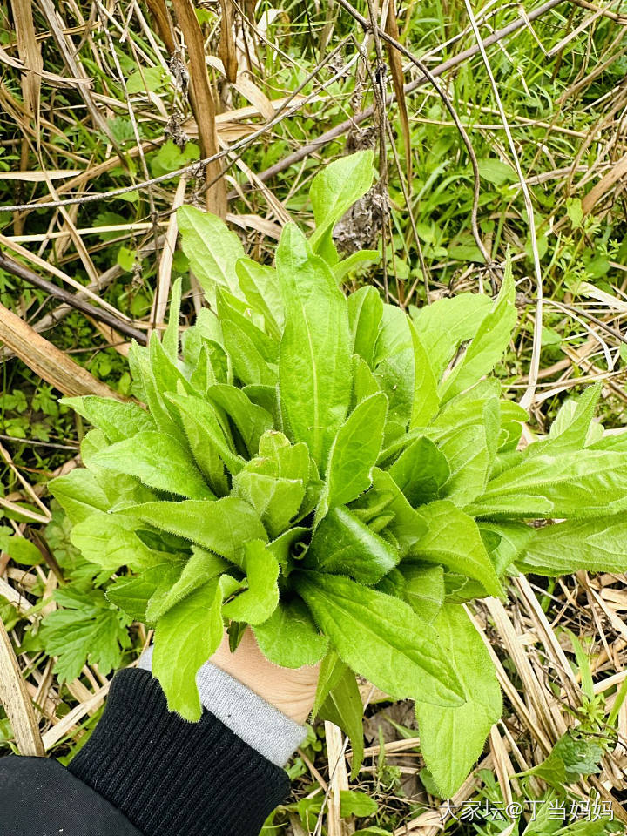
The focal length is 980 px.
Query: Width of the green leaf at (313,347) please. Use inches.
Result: Around 1.2 inches, I'd say.
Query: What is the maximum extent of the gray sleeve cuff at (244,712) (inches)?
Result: Somewhere around 3.4 inches.
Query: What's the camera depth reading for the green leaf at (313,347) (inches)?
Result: 16.2 inches or so.
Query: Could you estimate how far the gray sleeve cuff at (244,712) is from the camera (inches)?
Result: The gray sleeve cuff at (244,712) sits about 18.6 inches away.
